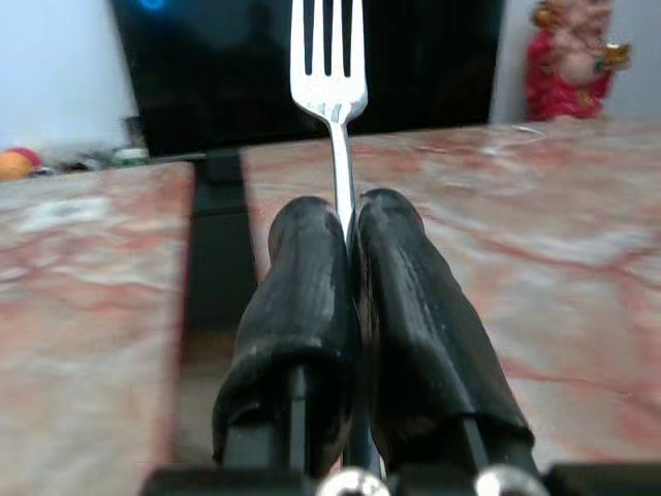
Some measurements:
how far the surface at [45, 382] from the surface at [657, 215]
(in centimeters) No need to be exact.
It comes to 61 cm.

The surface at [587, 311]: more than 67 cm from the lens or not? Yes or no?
No

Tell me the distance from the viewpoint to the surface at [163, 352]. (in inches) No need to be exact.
Somewhere near 13 in.

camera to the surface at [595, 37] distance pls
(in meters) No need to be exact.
I'd say 1.23 m.

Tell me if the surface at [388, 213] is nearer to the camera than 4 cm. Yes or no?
No

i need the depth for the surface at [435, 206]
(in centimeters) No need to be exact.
It's 52 cm away.

